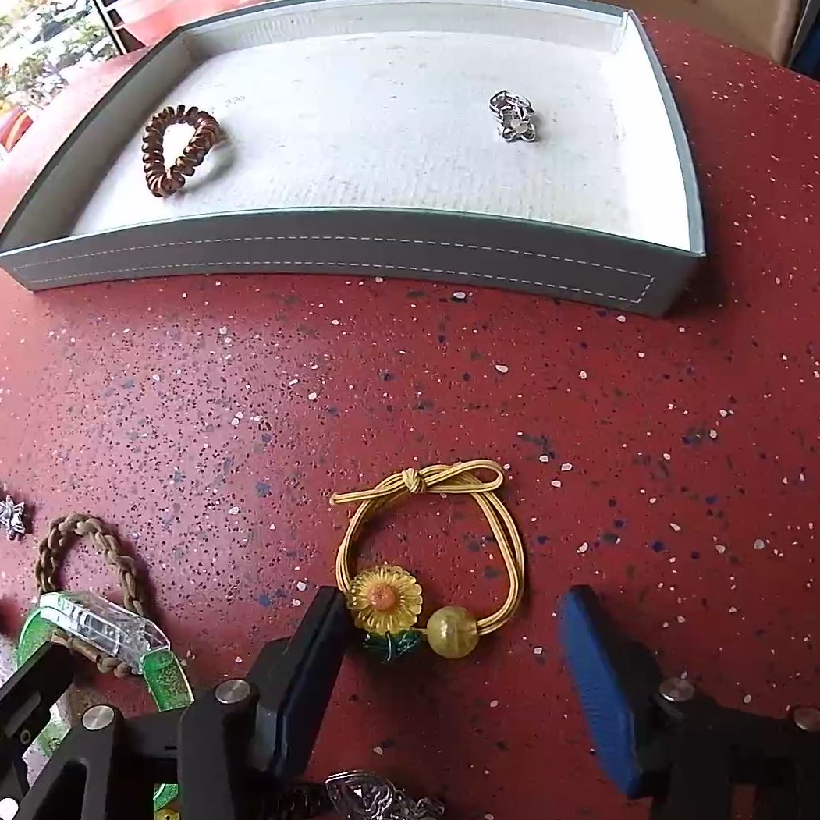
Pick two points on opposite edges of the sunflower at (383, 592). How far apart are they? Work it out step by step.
Actual size ≈ 1.8 cm
Edges: (380, 565), (389, 633)
Size in pixels = √((389 − 380)² + (633 − 565)²) = 69 px
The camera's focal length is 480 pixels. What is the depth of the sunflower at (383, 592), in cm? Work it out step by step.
Distance from the camera = focal length × actual size ÷ size in pixels = 480 × 1.8 ÷ 69 = 12.5 cm
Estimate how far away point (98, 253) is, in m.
0.131
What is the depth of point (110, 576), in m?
0.127
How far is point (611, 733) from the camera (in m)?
0.074
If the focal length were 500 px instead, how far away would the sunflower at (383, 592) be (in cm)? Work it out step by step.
Distance from the camera = focal length × actual size ÷ size in pixels = 500 × 1.8 ÷ 69 = 13.0 cm
